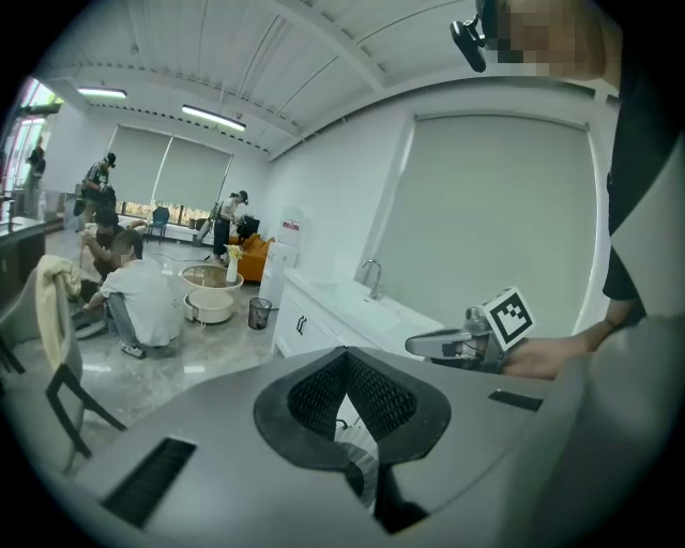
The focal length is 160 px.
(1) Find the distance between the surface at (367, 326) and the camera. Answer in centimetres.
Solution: 66.4
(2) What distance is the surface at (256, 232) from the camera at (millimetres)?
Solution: 3774
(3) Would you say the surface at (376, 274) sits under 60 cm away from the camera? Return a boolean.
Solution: False
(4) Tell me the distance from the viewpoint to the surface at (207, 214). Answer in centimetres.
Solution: 343.5
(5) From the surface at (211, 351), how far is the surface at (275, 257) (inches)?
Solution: 48.1
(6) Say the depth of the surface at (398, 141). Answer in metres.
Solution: 1.217
